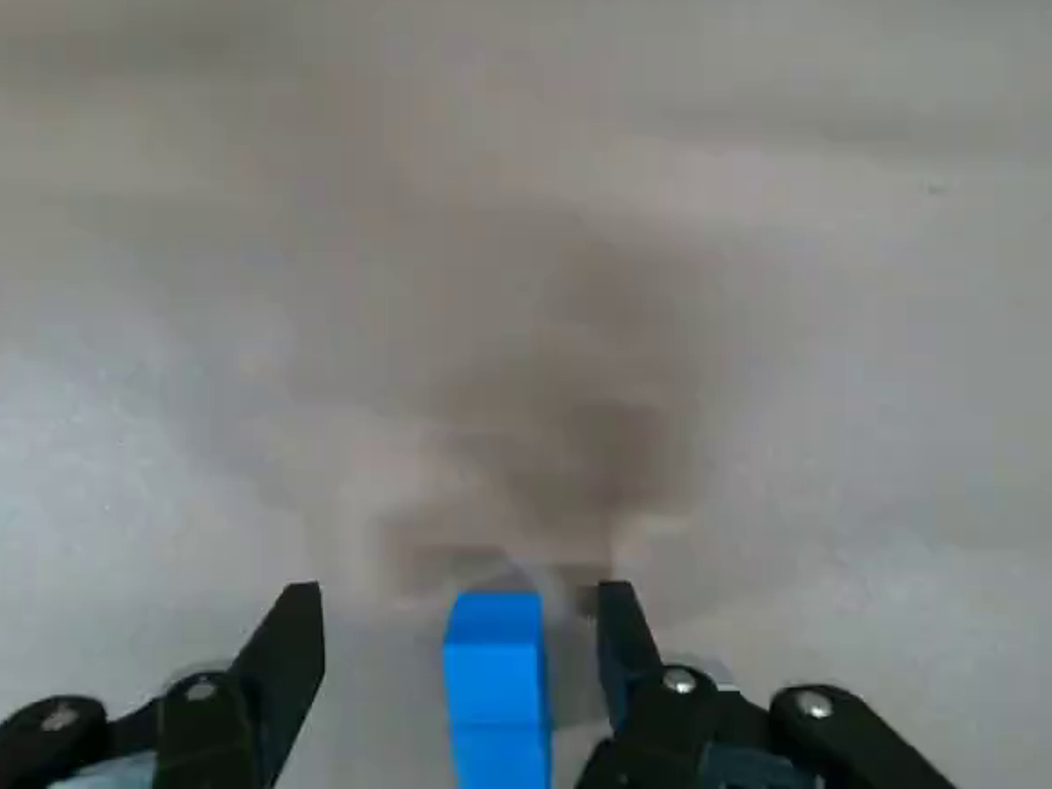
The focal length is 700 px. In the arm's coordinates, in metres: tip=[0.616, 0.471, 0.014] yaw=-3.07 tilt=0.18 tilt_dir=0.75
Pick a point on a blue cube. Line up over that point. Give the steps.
Blue cube: pixel (496, 670)
Where the gripper would land: (464, 602)
Offset right in the image ≈ 0.010 m
Offset up in the image ≈ -0.003 m
Image right, in the arm's axes = (cos(yaw), sin(yaw)) = (cos(-3.07), sin(-3.07)) = (-0.997, -0.072)
Image up, in the arm's axes = (-sin(yaw), cos(yaw)) = (0.072, -0.997)
Move = offset right · image right + offset up · image up = 0.010 · (-0.997, -0.072) + (-0.003) · (0.072, -0.997) = (-0.010, 0.002) m
Target = tip + move = (0.616, 0.471) + (-0.010, 0.002) = (0.606, 0.473) m
Length of the move = √((-0.010)² + 0.002²) = 0.010 m
Lined up before moving (within 0.02 m)? 0.010 < 0.02, so yes
